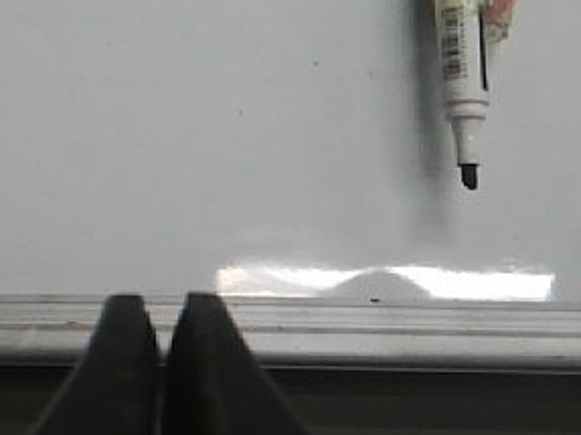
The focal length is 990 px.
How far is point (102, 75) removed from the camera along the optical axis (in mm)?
329

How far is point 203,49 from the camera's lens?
1.098 ft

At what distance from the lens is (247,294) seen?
0.33 m

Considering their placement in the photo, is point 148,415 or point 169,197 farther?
point 169,197

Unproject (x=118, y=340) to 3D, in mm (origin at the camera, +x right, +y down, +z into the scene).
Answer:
(-17, 12, 100)

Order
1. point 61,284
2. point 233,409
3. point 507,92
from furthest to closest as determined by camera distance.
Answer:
point 507,92
point 61,284
point 233,409

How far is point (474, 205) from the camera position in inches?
13.41

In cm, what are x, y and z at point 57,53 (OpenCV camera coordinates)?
(-7.8, -5.5, 32.8)

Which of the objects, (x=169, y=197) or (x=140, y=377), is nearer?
(x=140, y=377)

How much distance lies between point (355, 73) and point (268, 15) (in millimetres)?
36

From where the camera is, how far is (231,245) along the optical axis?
0.33 metres

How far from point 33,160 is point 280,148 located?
8.2cm

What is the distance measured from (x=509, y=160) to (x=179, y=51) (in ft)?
0.38

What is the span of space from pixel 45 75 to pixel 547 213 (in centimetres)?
17.2

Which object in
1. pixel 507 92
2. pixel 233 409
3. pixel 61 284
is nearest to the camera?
pixel 233 409

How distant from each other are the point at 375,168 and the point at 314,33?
5.0cm

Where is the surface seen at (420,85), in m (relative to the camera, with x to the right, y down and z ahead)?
(0.044, -0.045, 0.343)

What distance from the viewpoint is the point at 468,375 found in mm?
334

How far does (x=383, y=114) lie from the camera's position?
1.117ft

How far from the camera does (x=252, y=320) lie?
0.33 m

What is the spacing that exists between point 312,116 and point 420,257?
57 millimetres

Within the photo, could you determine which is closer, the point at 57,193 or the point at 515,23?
the point at 57,193

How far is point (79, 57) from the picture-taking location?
0.33 meters
